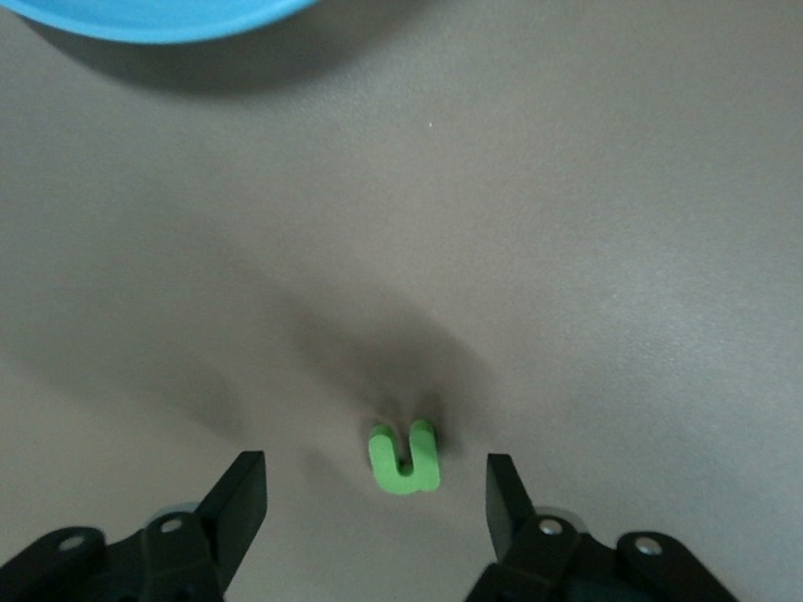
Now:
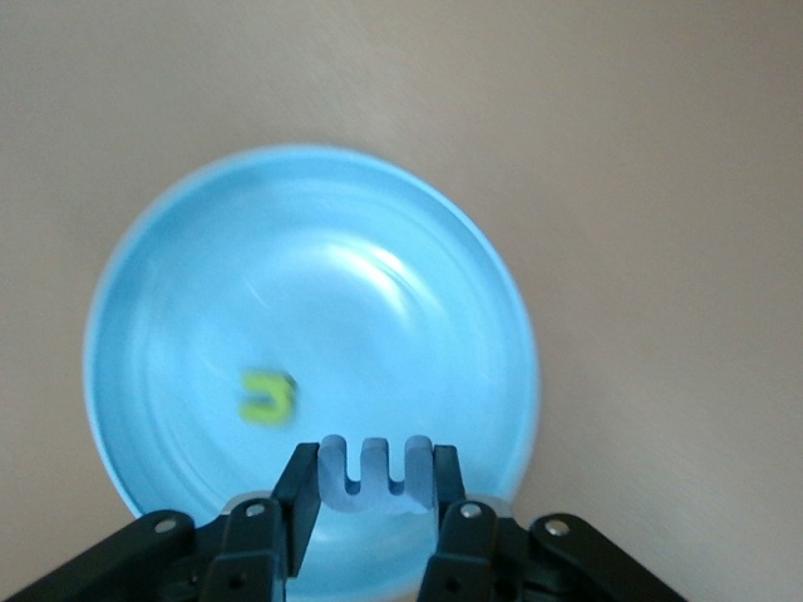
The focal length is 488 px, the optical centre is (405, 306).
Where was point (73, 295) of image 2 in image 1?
out of view
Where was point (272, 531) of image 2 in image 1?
on the gripper
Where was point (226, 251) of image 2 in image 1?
out of view
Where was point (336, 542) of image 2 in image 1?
out of view
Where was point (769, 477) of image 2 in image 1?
out of view
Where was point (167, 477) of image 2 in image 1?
out of view
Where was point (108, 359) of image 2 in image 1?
out of view
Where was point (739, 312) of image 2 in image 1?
out of view
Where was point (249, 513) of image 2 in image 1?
on the gripper
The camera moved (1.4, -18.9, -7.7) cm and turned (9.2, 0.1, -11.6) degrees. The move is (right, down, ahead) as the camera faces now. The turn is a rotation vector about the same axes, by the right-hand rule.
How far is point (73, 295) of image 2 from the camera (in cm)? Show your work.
Same point in image 1: out of view, so can't triangulate
Depth by eye ≈ 24.4 cm
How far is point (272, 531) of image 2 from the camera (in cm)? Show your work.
Same point in image 1: it moves with the camera, so can't triangulate
Depth by eye ≈ 10.9 cm
